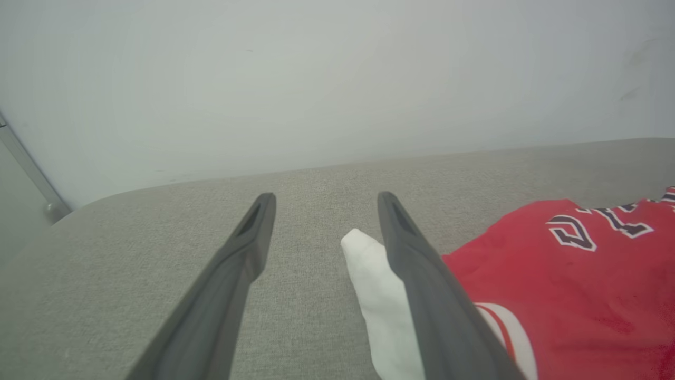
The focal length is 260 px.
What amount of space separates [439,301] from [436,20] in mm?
554

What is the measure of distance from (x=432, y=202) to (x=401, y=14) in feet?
1.226

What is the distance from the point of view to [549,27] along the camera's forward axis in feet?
1.619

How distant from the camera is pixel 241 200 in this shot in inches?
13.21

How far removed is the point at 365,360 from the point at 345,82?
0.476 m

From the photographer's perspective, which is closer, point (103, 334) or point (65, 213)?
point (103, 334)

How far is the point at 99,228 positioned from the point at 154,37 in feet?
1.158

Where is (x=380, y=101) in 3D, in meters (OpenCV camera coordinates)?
(0.094, -0.168, 0.545)

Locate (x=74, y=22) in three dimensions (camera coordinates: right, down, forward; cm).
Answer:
(-46.7, -28.3, 42.8)

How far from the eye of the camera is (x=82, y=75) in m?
0.475

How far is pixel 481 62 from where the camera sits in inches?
20.44

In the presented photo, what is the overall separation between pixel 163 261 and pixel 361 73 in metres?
0.452

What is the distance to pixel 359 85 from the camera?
0.525m

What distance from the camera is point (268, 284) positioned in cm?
21.6

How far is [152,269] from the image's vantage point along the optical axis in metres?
0.241

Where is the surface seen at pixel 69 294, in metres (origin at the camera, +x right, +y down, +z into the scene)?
(-0.245, 0.105, 0.223)

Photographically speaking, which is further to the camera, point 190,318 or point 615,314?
point 615,314

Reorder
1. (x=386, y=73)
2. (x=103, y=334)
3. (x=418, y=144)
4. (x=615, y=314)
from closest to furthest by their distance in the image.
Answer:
(x=615, y=314)
(x=103, y=334)
(x=386, y=73)
(x=418, y=144)

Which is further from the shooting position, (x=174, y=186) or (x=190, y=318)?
(x=174, y=186)

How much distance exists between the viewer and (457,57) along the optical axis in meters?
0.512

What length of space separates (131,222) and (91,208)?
0.406 ft

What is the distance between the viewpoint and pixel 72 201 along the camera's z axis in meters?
0.616

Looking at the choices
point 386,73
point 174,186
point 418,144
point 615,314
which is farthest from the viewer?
point 418,144
